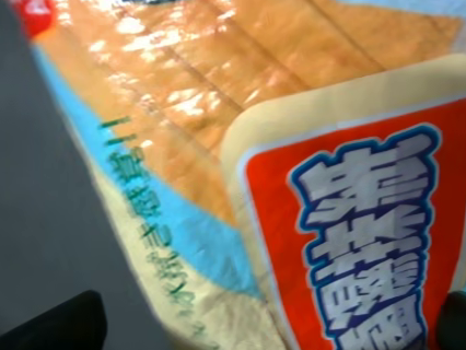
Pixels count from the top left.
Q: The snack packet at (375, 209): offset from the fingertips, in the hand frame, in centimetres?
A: 2.2 centimeters to the right / 3.8 centimeters up / 1.0 centimeters back
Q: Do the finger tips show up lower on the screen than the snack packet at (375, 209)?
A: yes
